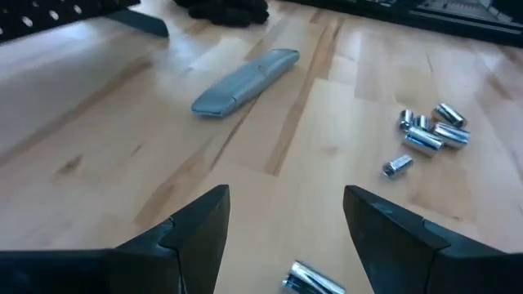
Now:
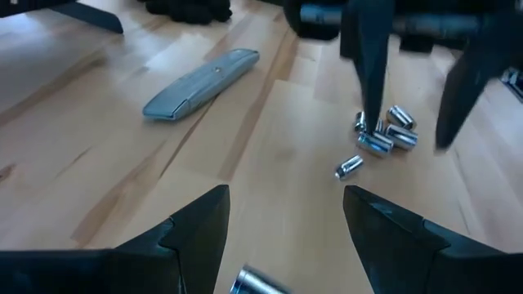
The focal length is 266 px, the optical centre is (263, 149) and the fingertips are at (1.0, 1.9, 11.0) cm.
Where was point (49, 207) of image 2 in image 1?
[112, 194]
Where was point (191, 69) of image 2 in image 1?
[234, 69]
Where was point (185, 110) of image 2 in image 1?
[231, 107]
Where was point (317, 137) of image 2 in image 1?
[361, 135]
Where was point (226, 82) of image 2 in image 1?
[269, 80]
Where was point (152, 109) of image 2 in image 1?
[200, 105]
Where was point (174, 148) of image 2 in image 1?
[222, 143]
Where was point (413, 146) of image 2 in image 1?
[465, 145]
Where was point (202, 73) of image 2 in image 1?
[245, 72]
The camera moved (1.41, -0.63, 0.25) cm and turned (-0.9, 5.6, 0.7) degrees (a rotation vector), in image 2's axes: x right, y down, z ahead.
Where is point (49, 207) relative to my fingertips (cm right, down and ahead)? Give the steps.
Match in image 1: (112, 194)
Lens distortion: small
Without the rotation = (112, 194) rotated by (0.9, -5.6, -0.7) degrees = (77, 195)
Parallax in x = 77 - 49 = 28 px
Pixels from centre = 77 - 263 = -186 px
Depth = (focal length * move right - pixels from centre * move ahead) / parallax = (266 * 1.41 - (-186) * 0.25) / 28 = (375.06 - (-46.5)) / 28 = 421.56 / 28 = 15.1 cm
Right of the camera ~ -12.4 cm
Down from the camera ~ 3.3 cm
Offset = (right, down, depth) - fingertips = (-12.4, 3.3, 15.1) - (1.0, 1.9, 11.0) = (-13.4, 1.4, 4.1) cm
Would the fingertips close on that exact spot? no
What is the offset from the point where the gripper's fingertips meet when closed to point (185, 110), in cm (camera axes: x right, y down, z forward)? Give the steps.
Match in image 1: (231, 107)
Lens distortion: small
Without the rotation = (231, 107) rotated by (0.9, -5.6, -0.7) degrees = (204, 103)
Parallax in x = 204 - 185 = 19 px
Pixels from centre = 204 - 263 = -59 px
Depth = (focal length * move right - pixels from centre * move ahead) / parallax = (266 * 1.41 - (-59) * 0.25) / 19 = (375.06 - (-14.75)) / 19 = 389.81 / 19 = 20.5 cm
Right of the camera = (x - centre x) * depth / focal length = (185 - 263) * 20.5 / 266 = -6.0 cm
Down from the camera = (y - centre y) * depth / focal length = (110 - 149) * 20.5 / 266 = -3.0 cm
Offset = (right, down, depth) - fingertips = (-6.0, -3.0, 20.5) - (1.0, 1.9, 11.0) = (-7.0, -4.9, 9.5) cm
Would the fingertips close on that exact spot? no
